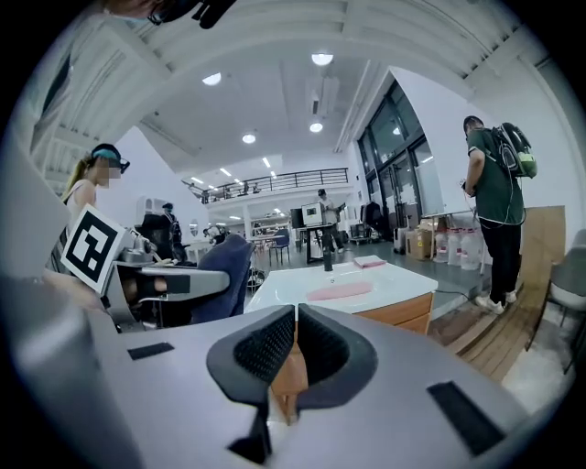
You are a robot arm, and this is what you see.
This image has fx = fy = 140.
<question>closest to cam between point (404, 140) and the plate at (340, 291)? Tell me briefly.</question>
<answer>Of point (404, 140) and the plate at (340, 291), nearest the camera position is the plate at (340, 291).</answer>
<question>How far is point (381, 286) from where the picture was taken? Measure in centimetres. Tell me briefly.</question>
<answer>The estimated depth of point (381, 286) from the camera is 42.0 centimetres.</answer>
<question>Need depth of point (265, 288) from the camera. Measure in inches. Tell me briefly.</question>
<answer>From the viewpoint of this photo, point (265, 288) is 21.5 inches away.</answer>
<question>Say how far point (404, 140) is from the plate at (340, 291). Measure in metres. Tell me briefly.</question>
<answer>The segment joining point (404, 140) and the plate at (340, 291) has a length of 4.251 metres.</answer>
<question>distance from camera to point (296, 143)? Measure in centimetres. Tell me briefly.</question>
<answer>From where the picture was taken, point (296, 143) is about 529.6 centimetres away.</answer>
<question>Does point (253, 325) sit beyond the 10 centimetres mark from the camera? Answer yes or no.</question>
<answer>No.</answer>
